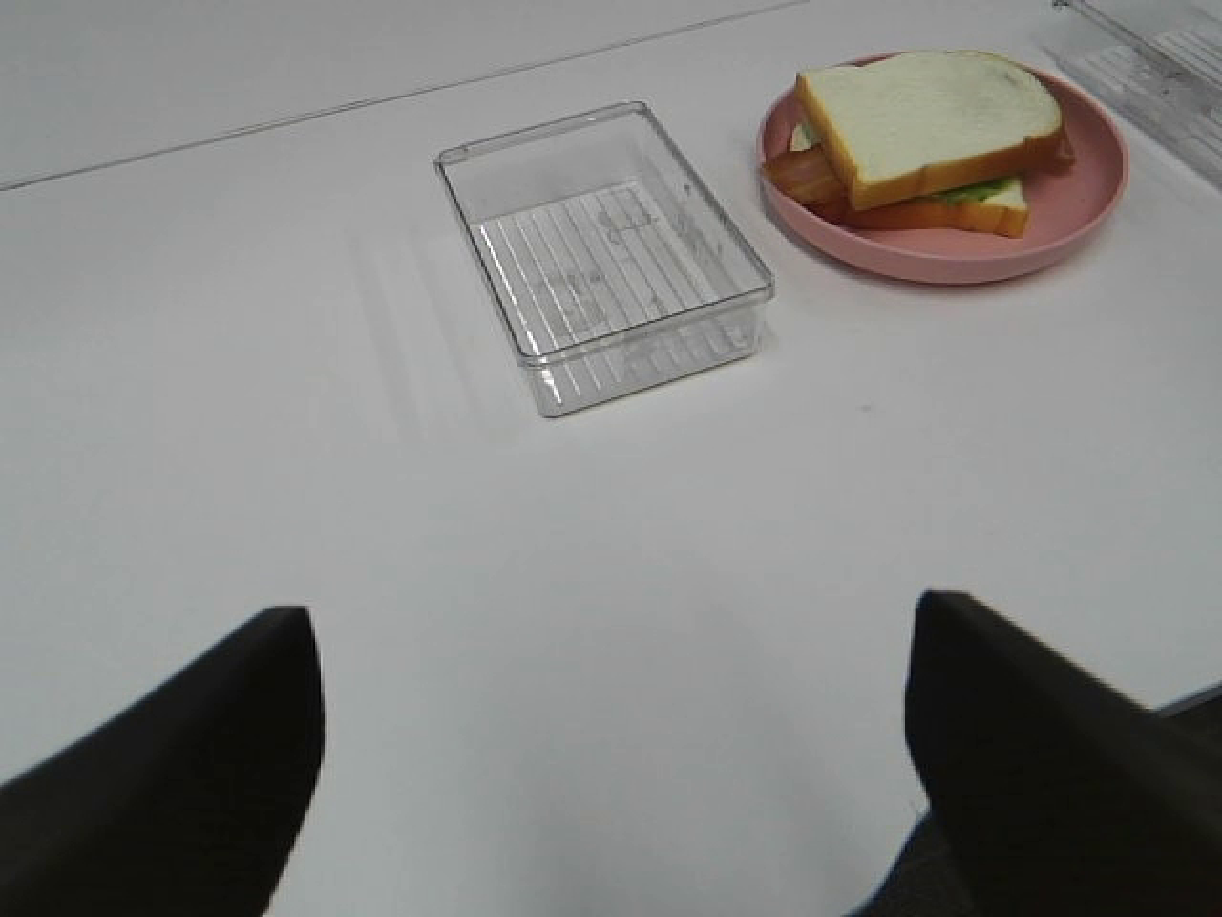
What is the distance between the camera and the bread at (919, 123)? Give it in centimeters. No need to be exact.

Estimated at 53 centimeters.

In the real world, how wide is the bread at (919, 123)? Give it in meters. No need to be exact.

Approximately 0.13 meters.

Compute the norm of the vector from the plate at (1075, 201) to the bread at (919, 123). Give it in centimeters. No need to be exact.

Looks like 10 centimeters.

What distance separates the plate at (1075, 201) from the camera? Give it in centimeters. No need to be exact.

Maybe 55 centimeters.

